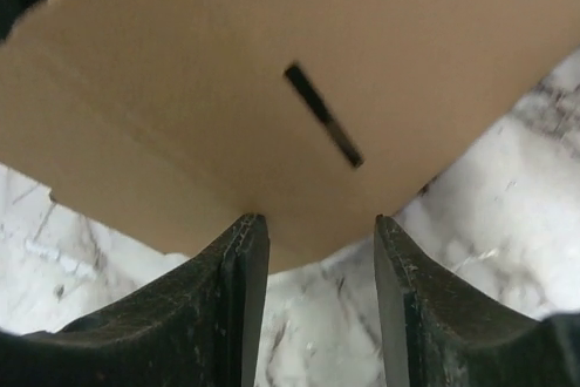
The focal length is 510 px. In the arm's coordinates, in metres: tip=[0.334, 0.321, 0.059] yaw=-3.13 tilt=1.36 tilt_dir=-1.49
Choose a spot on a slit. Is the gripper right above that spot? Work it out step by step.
Slit: at (298, 79)
Going straight down, the gripper lands at: (363, 267)
Error right in the picture ≈ 0.010 m (measured in the arm's xy plane; from this camera angle, the point appears left of the landing spot)
Error up in the picture ≈ 0.021 m
Picture right, in the arm's axes = (cos(yaw), sin(yaw)) = (cos(-3.13), sin(-3.13)) = (-1.000, -0.012)
Picture up, in the arm's axes = (-sin(yaw), cos(yaw)) = (0.012, -1.000)
Move = error right · picture right + error up · picture up = 0.010 · (-1.000, -0.012) + 0.021 · (0.012, -1.000) = (-0.010, -0.021) m
New position = tip + move = (0.334, 0.321) + (-0.010, -0.021) = (0.324, 0.300) m
Distance to move = √((-0.010)² + (-0.021)²) = 0.023 m
Lined up (within 0.02 m)? 0.023 ≥ 0.02, so no
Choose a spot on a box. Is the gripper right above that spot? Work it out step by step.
Box: at (287, 35)
Going straight down, the gripper lands at: (363, 267)
Error right in the picture ≈ 0.013 m (measured in the arm's xy plane; from this camera angle, the point appears left of the landing spot)
Error up in the picture ≈ 0.023 m
Picture right, in the arm's axes = (cos(yaw), sin(yaw)) = (cos(-3.13), sin(-3.13)) = (-1.000, -0.012)
Picture up, in the arm's axes = (-sin(yaw), cos(yaw)) = (0.012, -1.000)
Move = error right · picture right + error up · picture up = 0.013 · (-1.000, -0.012) + 0.023 · (0.012, -1.000) = (-0.013, -0.023) m
New position = tip + move = (0.334, 0.321) + (-0.013, -0.023) = (0.321, 0.298) m
Distance to move = √((-0.013)² + (-0.023)²) = 0.026 m
Lined up (within 0.02 m)? 0.026 ≥ 0.02, so no
